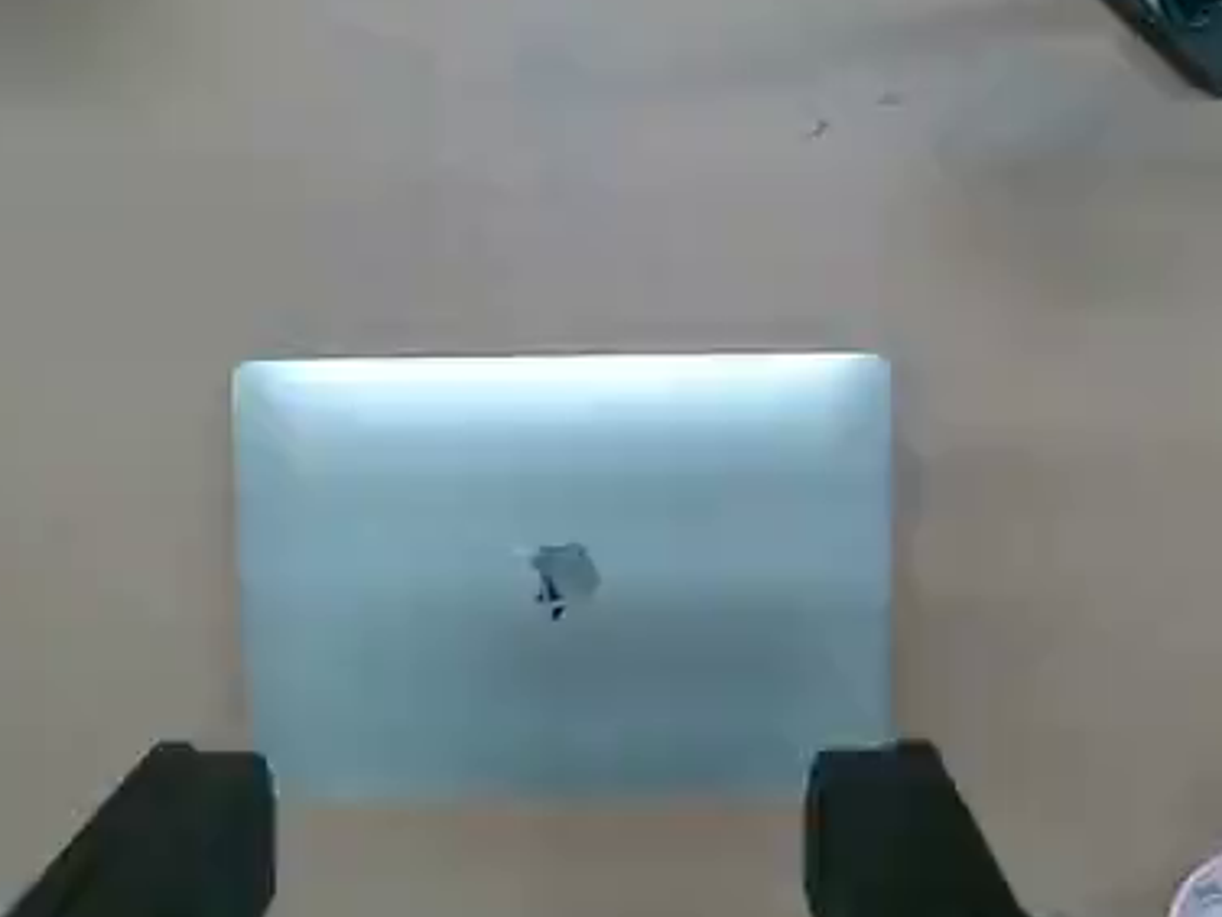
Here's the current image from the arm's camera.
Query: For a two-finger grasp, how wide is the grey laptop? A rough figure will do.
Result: 21 cm
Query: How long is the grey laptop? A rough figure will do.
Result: 30 cm
